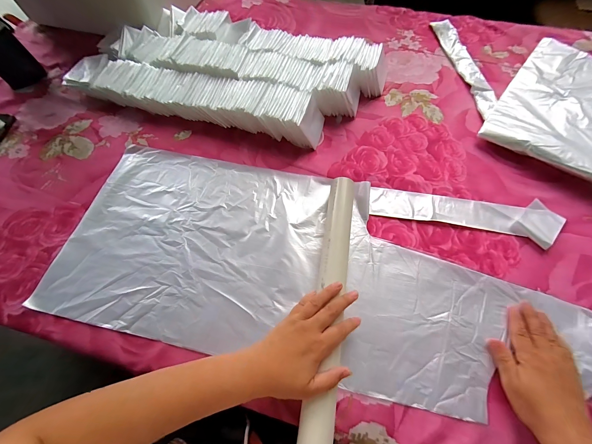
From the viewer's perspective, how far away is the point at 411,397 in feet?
1.050

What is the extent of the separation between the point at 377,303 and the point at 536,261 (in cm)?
25.0

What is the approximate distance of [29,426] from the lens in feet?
0.729

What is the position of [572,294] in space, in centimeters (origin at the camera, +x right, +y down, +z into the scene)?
(39.1, 10.3, 36.9)

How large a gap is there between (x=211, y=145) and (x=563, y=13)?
1.440 m

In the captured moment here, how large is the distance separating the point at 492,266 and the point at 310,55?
0.511 m

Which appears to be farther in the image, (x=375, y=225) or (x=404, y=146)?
(x=404, y=146)

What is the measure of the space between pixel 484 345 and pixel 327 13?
2.622 feet

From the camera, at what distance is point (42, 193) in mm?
441

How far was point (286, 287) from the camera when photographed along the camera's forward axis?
1.255 feet

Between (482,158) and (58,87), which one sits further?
(58,87)

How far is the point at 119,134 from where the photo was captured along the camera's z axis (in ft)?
1.673

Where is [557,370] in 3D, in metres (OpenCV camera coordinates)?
(0.298, 0.170, 0.299)

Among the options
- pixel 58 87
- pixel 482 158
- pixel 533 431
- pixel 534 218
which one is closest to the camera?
pixel 533 431

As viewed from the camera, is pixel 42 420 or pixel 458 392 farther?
pixel 458 392

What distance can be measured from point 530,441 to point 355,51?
64.6 centimetres

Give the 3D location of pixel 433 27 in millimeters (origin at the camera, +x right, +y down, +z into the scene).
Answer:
(334, -472, 636)

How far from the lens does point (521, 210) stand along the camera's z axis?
1.362 ft

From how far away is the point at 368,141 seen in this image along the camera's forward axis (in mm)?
501

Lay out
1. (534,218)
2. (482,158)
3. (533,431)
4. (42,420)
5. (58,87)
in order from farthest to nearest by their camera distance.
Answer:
(58,87) → (482,158) → (534,218) → (533,431) → (42,420)

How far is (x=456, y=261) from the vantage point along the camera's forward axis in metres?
0.395

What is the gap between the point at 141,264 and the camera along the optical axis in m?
0.400

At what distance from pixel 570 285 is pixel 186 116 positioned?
695 mm
